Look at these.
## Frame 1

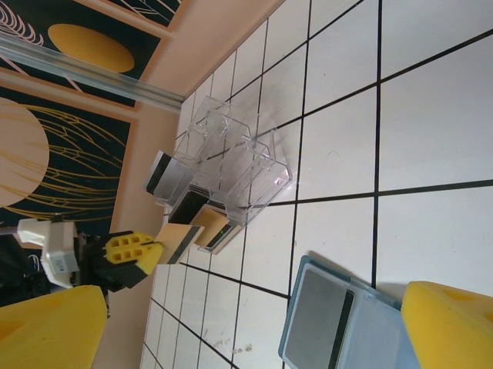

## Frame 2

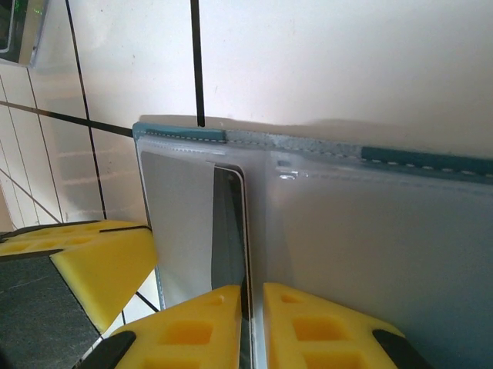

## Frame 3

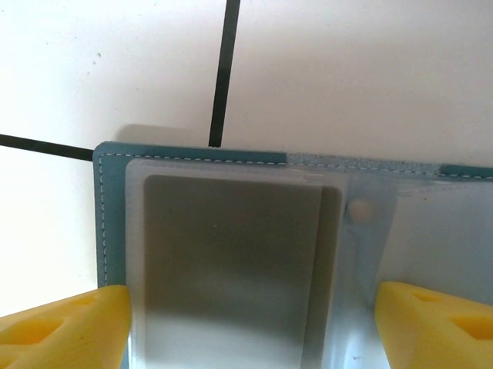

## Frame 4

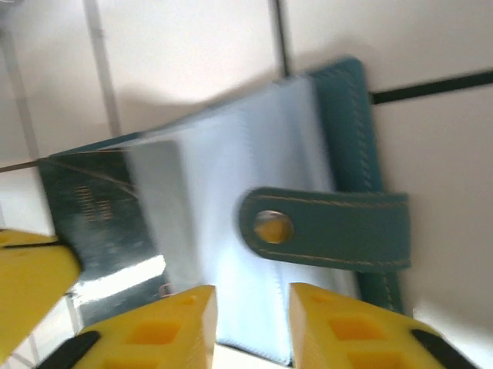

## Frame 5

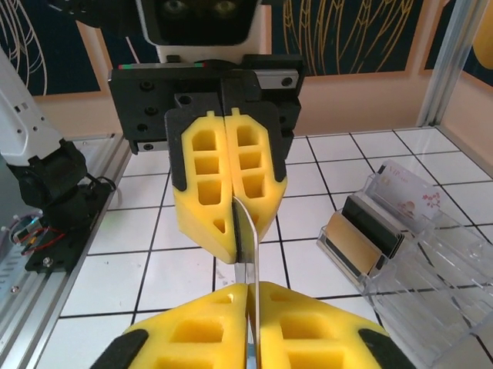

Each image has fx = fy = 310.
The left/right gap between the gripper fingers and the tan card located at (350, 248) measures 13 centimetres right.
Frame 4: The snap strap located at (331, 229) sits 3 centimetres from the gripper's fingertips.
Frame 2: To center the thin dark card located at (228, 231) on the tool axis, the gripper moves 1 centimetre left and 2 centimetres up.
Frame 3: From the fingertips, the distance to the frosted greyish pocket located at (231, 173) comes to 4 centimetres.
